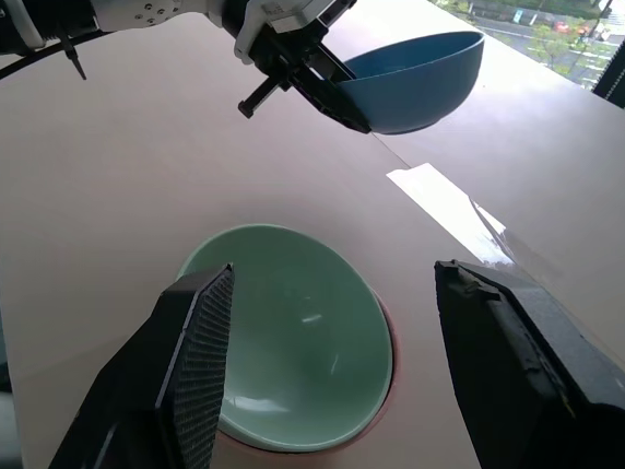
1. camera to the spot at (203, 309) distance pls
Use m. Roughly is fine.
0.08 metres.
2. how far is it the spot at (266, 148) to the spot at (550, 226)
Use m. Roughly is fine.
0.30 metres.
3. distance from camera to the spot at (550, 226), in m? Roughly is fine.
0.44 metres.
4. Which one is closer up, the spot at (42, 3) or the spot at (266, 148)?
The spot at (42, 3).
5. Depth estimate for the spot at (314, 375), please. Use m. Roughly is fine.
0.27 metres.
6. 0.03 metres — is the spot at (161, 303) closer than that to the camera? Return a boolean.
False
